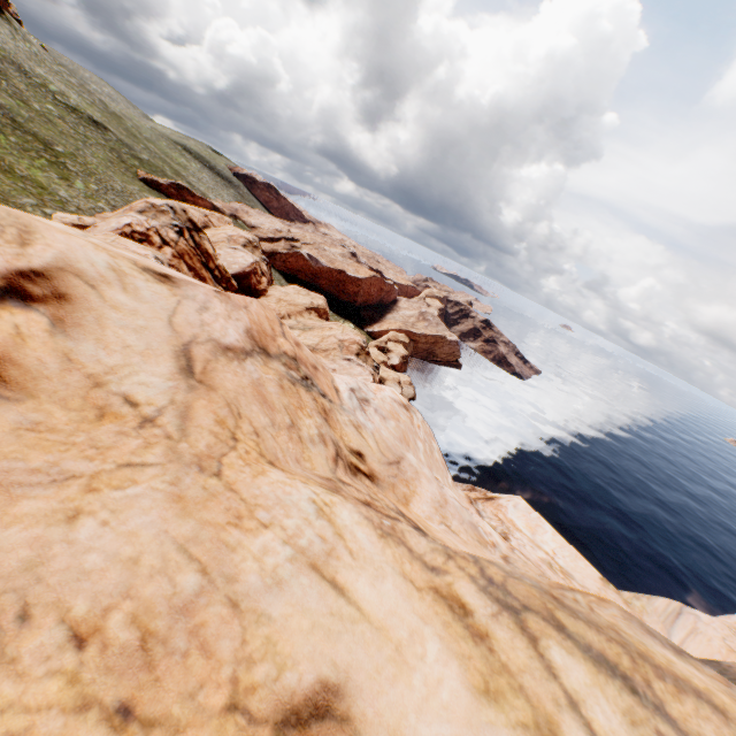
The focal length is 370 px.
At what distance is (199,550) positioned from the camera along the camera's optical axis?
428 cm

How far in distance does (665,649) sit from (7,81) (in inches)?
3250

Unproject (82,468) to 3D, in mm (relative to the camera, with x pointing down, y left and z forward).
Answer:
(1159, 3291, 4238)

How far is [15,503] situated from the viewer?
358cm

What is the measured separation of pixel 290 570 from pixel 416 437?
10.8 metres

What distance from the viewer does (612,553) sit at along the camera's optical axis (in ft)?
166

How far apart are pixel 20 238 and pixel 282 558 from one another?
21.0 feet

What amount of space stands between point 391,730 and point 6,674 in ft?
11.0

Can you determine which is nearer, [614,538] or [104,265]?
[104,265]

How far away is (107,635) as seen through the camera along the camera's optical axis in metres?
3.18

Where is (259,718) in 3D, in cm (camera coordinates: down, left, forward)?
(307, 95, 323)

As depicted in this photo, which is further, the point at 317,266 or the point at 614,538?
the point at 317,266

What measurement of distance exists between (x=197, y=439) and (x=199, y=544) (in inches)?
69.8

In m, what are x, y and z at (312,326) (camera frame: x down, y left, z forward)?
(-6.17, 8.20, 54.09)

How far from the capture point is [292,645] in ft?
12.8

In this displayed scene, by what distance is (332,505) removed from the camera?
6207 millimetres

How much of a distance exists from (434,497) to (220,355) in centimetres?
725

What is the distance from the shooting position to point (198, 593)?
3.86 m

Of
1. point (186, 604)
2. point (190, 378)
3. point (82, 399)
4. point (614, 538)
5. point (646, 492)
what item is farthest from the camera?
point (646, 492)

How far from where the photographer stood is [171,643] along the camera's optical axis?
3367 mm

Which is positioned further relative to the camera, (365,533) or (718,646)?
(718,646)

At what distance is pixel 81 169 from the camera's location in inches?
1860

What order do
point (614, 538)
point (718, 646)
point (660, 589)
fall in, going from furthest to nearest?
point (614, 538) > point (660, 589) > point (718, 646)
